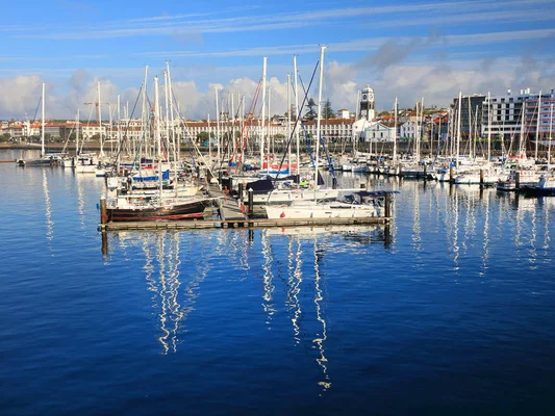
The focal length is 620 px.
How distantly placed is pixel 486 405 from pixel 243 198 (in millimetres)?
33137

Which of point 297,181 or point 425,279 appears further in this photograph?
point 297,181

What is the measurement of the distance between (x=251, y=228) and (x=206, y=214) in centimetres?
515

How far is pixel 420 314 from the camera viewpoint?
69.3ft

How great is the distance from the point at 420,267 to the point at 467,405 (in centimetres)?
1423

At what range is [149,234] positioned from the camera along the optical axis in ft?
119

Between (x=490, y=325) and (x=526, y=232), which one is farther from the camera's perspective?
(x=526, y=232)

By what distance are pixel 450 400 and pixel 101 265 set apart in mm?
18990

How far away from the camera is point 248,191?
4291cm

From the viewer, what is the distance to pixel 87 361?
17.1 meters

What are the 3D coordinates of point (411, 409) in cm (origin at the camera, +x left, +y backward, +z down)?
(-309, -1424, 464)

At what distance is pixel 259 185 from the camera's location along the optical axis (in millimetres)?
47622

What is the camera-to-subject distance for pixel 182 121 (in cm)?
6742

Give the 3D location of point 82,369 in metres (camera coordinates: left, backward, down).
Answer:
(5.17, -16.55, 4.30)

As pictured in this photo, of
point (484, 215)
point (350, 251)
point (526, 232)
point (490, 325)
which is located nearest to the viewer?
point (490, 325)

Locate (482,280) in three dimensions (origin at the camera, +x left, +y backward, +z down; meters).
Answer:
(-8.63, -25.97, 3.05)

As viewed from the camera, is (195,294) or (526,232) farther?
(526,232)

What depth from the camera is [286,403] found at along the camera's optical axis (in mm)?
14600

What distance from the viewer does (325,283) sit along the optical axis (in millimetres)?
25612

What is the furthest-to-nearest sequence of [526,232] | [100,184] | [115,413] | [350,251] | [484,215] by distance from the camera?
[100,184] → [484,215] → [526,232] → [350,251] → [115,413]

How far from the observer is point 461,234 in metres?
37.4

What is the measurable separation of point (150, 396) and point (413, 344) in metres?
7.83

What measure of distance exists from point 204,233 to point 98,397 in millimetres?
21818
